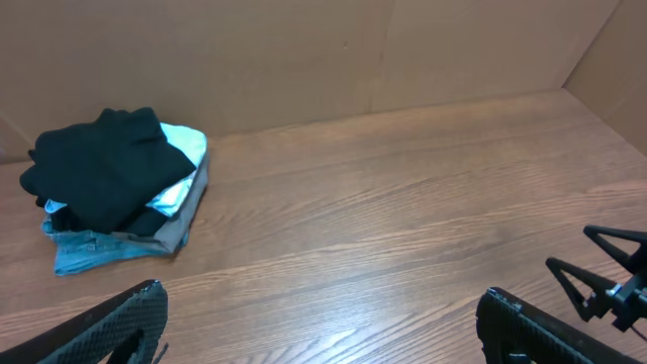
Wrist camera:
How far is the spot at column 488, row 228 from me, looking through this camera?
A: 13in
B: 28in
B
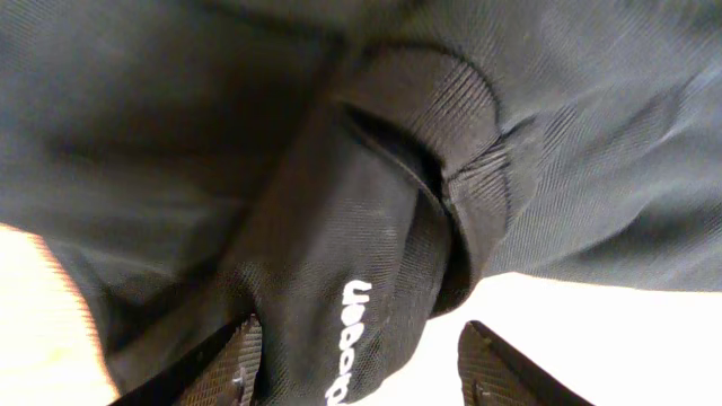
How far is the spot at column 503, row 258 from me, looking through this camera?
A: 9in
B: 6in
B
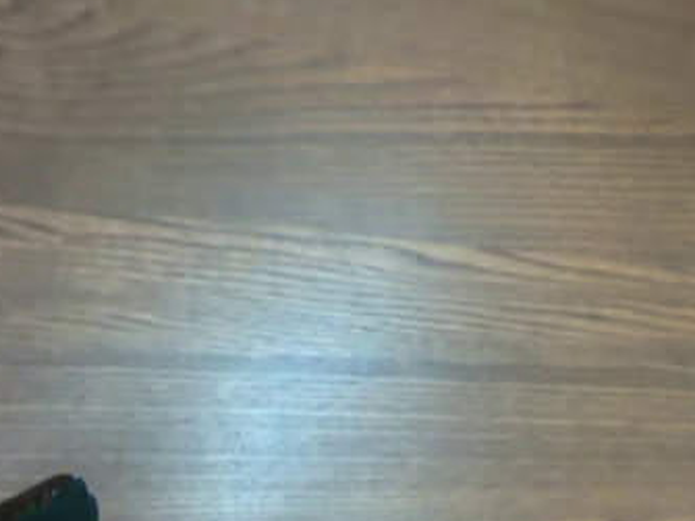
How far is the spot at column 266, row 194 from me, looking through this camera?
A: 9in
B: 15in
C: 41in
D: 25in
B
